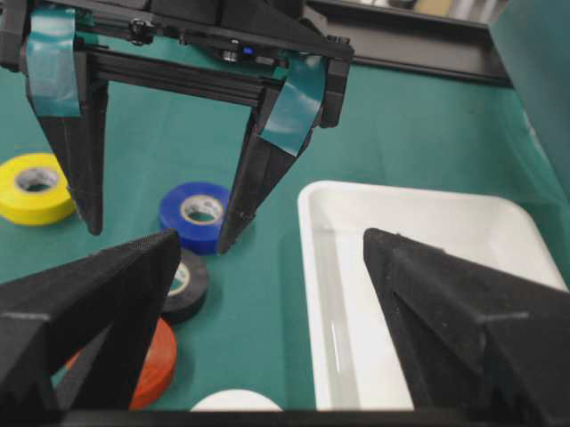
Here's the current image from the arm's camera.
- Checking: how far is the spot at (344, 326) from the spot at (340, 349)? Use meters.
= 0.022
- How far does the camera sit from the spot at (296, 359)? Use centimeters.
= 43.2
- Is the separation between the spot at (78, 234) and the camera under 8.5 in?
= nope
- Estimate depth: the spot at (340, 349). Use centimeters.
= 44.3
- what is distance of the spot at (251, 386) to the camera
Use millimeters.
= 409
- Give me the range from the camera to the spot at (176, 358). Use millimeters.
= 414
